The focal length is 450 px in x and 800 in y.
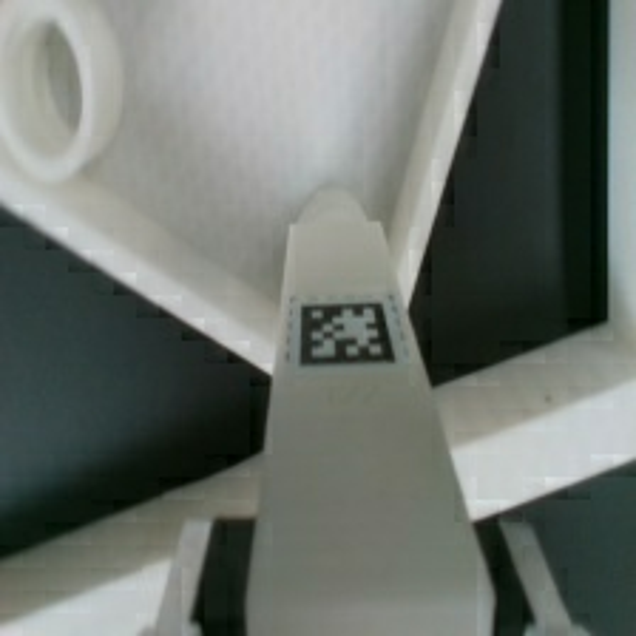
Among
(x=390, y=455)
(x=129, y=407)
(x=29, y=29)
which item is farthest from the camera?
(x=129, y=407)

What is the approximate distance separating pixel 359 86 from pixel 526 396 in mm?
97

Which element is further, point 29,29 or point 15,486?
point 15,486

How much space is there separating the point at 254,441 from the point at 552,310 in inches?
5.34

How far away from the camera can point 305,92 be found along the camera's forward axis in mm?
172

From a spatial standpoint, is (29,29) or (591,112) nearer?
(29,29)

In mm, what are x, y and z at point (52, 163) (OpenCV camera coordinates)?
(-95, -30, 158)

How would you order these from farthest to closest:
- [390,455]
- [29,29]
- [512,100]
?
[512,100], [29,29], [390,455]

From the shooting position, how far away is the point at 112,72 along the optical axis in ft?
0.534

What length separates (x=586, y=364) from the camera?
185 mm

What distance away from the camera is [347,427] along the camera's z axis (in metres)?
0.081

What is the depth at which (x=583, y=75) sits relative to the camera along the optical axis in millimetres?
177

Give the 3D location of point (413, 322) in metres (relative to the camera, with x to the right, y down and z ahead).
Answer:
(0.040, 0.002, 0.196)

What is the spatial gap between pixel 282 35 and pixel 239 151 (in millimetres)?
30

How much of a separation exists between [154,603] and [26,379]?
7.9 cm

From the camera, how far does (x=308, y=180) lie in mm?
178

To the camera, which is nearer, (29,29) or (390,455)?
(390,455)

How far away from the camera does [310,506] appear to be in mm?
69

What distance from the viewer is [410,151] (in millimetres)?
178

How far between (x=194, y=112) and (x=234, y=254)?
0.034 meters

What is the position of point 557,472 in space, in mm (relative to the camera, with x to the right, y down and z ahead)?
(93, 35, 178)

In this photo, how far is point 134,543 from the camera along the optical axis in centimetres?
18.8

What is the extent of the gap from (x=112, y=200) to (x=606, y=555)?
247mm
